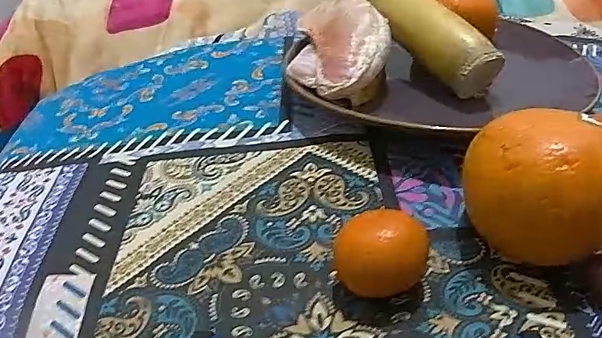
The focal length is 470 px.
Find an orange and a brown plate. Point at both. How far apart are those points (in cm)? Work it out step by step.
Orange: at (381, 249), depth ~ 15.2 cm
Brown plate: at (543, 73), depth ~ 28.4 cm
Difference in the image plane ~ 15.2 cm
Depth difference = 28.4 - 15.2 = 13.2 cm
Distance = sqrt(difference in the image plane**2 + depth difference**2) = sqrt(15.2**2 + 13.2**2) = 20.1 cm
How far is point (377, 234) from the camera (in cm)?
15.5
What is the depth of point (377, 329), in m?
0.16
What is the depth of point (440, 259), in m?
0.18
